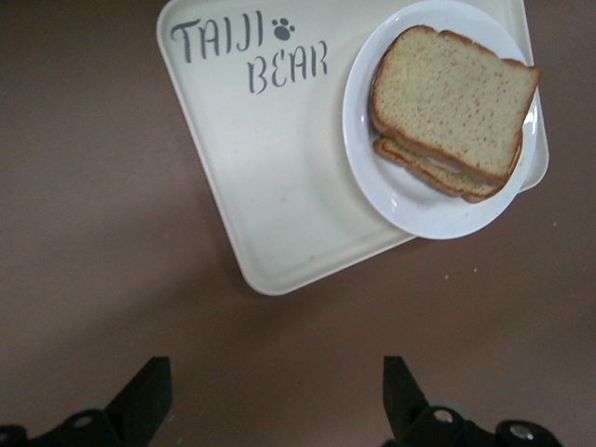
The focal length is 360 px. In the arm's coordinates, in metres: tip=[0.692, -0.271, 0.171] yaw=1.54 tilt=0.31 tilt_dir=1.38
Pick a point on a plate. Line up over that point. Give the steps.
Plate: at (391, 186)
Spot straight below the gripper: (231, 271)
Error right in the image ~ 0.155 m
Error up in the image ~ 0.074 m
Image right, in the arm's axes = (cos(yaw), sin(yaw)) = (cos(1.54), sin(1.54)) = (0.031, 1.000)
Image up, in the arm's axes = (-sin(yaw), cos(yaw)) = (-1.000, 0.031)
Move = error right * image right + error up * image up = 0.155 * (0.031, 1.000) + 0.074 * (-1.000, 0.031) = (-0.069, 0.157) m
Goal = tip + move = (0.692, -0.271) + (-0.069, 0.157) = (0.623, -0.114) m
Distance to move = sqrt((-0.069)**2 + 0.157**2) = 0.171 m
Lined up already (within 0.02 m)? 0.171 >= 0.02, so no
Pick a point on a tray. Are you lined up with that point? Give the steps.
Tray: at (279, 186)
Spot straight below the gripper: (231, 271)
Error right in the image ~ 0.048 m
Error up in the image ~ 0.076 m
Image right, in the arm's axes = (cos(yaw), sin(yaw)) = (cos(1.54), sin(1.54)) = (0.031, 1.000)
Image up, in the arm's axes = (-sin(yaw), cos(yaw)) = (-1.000, 0.031)
Move = error right * image right + error up * image up = 0.048 * (0.031, 1.000) + 0.076 * (-1.000, 0.031) = (-0.075, 0.050) m
Goal = tip + move = (0.692, -0.271) + (-0.075, 0.050) = (0.617, -0.221) m
Distance to move = sqrt((-0.075)**2 + 0.050**2) = 0.090 m
Lined up (within 0.02 m)? 0.090 >= 0.02, so no
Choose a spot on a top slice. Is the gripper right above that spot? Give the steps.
Top slice: at (452, 98)
Spot straight below the gripper: (231, 271)
Error right in the image ~ 0.190 m
Error up in the image ~ 0.150 m
Image right, in the arm's axes = (cos(yaw), sin(yaw)) = (cos(1.54), sin(1.54)) = (0.031, 1.000)
Image up, in the arm's axes = (-sin(yaw), cos(yaw)) = (-1.000, 0.031)
Move = error right * image right + error up * image up = 0.190 * (0.031, 1.000) + 0.150 * (-1.000, 0.031) = (-0.144, 0.195) m
Goal = tip + move = (0.692, -0.271) + (-0.144, 0.195) = (0.548, -0.076) m
Distance to move = sqrt((-0.144)**2 + 0.195**2) = 0.242 m
Lined up (within 0.02 m)? 0.242 >= 0.02, so no
